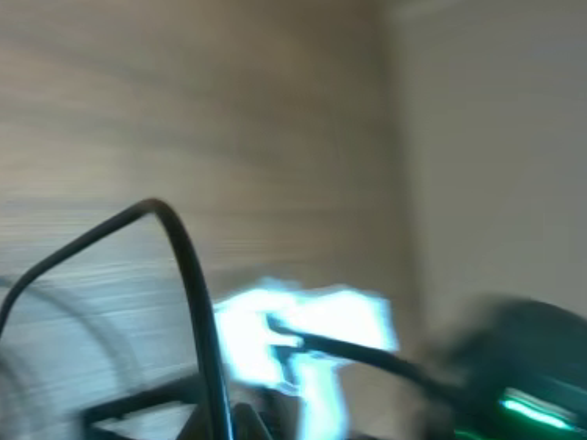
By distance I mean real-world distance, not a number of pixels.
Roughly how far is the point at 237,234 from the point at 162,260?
0.095 metres

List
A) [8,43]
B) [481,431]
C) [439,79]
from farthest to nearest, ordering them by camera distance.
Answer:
1. [439,79]
2. [8,43]
3. [481,431]

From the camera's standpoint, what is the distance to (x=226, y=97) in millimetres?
465

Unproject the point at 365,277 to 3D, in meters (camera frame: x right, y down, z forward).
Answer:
(0.089, 0.074, 0.656)

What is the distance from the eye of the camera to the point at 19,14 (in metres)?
0.302

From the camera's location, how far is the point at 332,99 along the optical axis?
638mm

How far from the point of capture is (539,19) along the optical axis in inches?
29.04

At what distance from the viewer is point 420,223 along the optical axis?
0.824m

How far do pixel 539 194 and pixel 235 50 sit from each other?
483 millimetres

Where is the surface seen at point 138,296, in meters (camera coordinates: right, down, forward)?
(-0.111, 0.055, 0.350)

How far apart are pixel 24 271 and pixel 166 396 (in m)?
0.120

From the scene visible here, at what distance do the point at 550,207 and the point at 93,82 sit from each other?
629mm

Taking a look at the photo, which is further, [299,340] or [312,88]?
[312,88]

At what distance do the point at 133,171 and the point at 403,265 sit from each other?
0.496 meters

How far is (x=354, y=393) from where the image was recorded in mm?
601

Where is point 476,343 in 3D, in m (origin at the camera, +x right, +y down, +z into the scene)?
(0.066, 0.045, 0.191)

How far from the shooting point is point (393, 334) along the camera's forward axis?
0.708 m

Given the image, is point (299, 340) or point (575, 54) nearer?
point (299, 340)

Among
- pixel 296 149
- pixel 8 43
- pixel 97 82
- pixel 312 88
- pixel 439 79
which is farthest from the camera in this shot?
pixel 439 79

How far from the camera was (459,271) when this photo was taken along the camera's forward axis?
2.616 feet

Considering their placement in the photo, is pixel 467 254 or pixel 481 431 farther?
pixel 467 254

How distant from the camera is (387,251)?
726mm

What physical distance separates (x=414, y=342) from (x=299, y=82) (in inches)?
16.53
